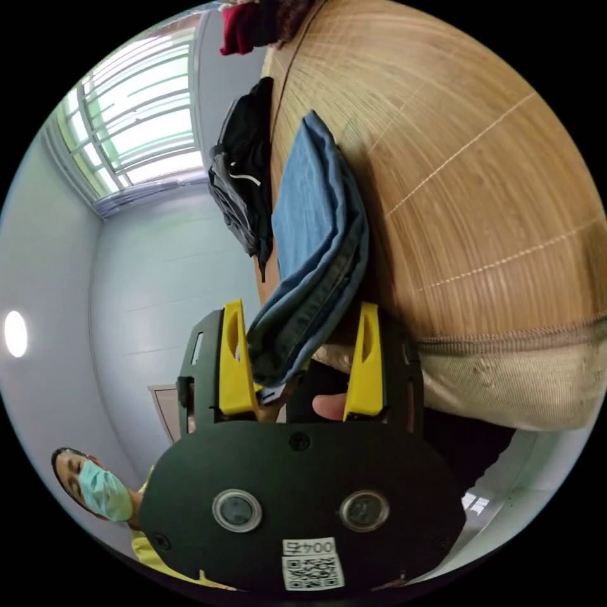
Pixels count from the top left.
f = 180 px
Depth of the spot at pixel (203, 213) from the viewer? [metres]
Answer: 1.796 metres
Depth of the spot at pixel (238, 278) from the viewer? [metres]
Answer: 1.829 metres
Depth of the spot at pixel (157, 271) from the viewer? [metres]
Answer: 1.569 metres
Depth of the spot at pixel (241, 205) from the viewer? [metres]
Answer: 0.648 metres
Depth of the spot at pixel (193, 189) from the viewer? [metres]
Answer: 1.760 metres
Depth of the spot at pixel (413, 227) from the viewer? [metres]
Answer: 0.099 metres
